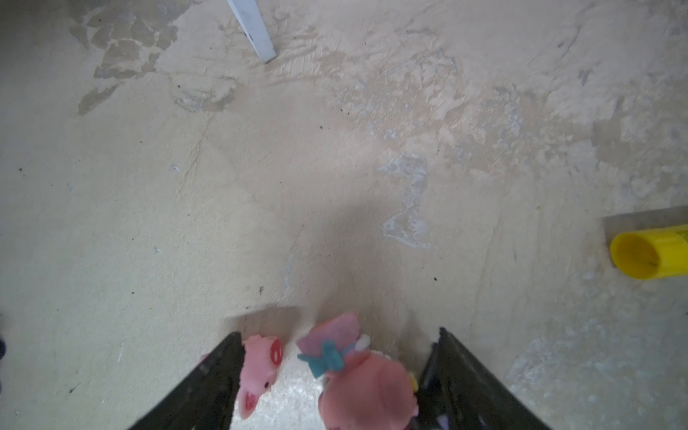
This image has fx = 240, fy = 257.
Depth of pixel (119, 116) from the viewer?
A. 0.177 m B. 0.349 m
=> A
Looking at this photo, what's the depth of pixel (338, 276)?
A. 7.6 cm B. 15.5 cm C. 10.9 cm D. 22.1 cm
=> B
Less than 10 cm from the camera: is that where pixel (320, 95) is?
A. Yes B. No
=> B
